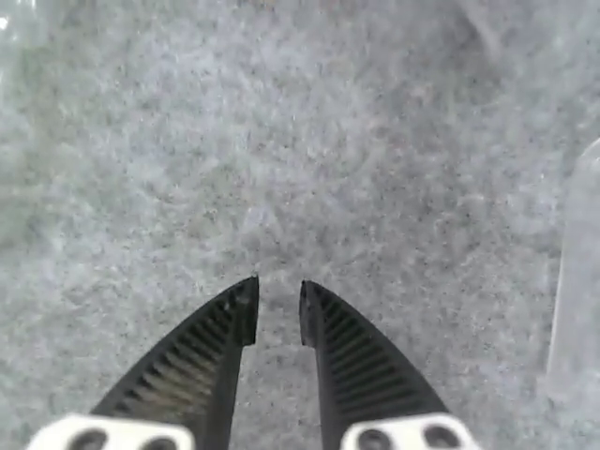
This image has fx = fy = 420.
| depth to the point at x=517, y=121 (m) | 0.153 |
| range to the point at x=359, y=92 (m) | 0.146 |
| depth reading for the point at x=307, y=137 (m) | 0.143 |
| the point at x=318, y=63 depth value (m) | 0.145 |
